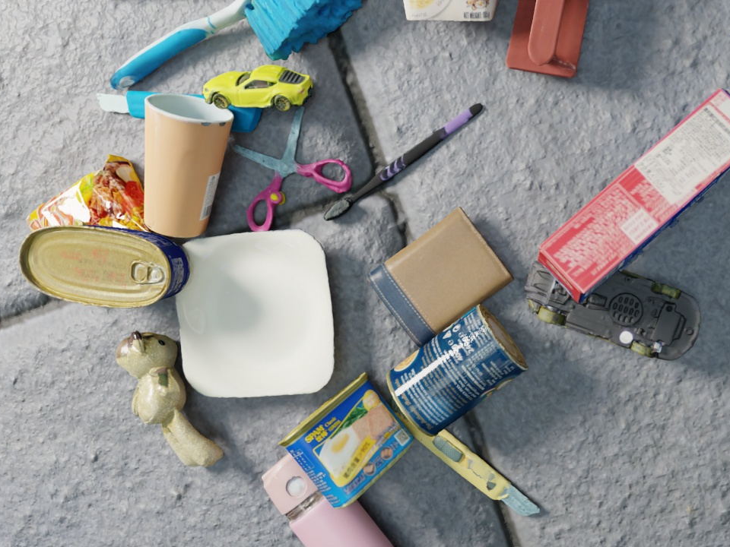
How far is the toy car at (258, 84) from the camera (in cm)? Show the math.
Opposite edges: (204, 84), (311, 89)
Actual size parallel to the image plane ≈ 10.2 cm
Apparent size = √((311 − 204)² + (89 − 84)²) = 107 px
Focal length ≈ 700 px
Distance = focal length × actual size / apparent size = 700 × 10.2 / 107 = 66.7 cm
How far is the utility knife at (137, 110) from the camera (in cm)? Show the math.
Opposite edges: (96, 96), (259, 120)
Actual size parallel to the image plane ≈ 16.5 cm
Apparent size = √((259 − 96)² + (120 − 96)²) = 165 px
Distance = focal length × actual size / apparent size = 700 × 16.5 / 165 = 70.0 cm
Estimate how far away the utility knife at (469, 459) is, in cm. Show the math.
Opposite edges: (403, 413), (529, 515)
Actual size parallel to the image plane ≈ 16.0 cm
Apparent size = √((529 − 403)² + (515 − 413)²) = 162 px
Distance = focal length × actual size / apparent size = 700 × 16.0 / 162 = 69.1 cm
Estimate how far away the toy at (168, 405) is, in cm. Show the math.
Opposite edges: (135, 331), (192, 466)
Actual size parallel to the image plane ≈ 15.0 cm
Apparent size = √((192 − 135)² + (466 − 331)²) = 147 px
Distance = focal length × actual size / apparent size = 700 × 15.0 / 147 = 71.4 cm
